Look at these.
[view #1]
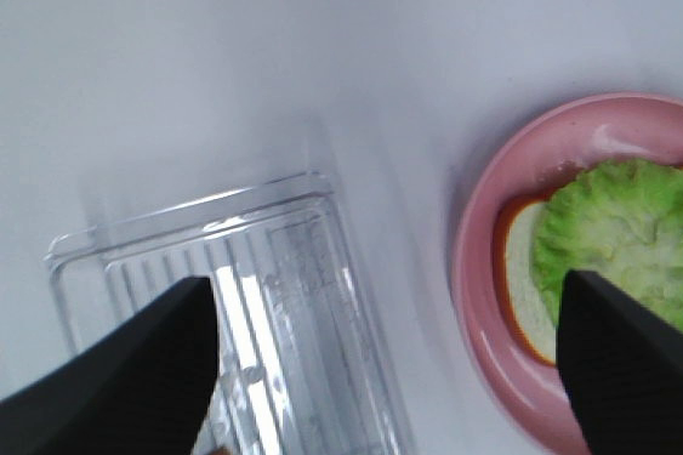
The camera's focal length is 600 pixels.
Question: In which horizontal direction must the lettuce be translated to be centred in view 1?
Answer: left

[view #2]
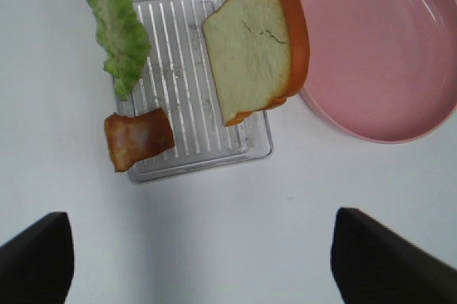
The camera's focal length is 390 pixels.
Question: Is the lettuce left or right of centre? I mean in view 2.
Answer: left

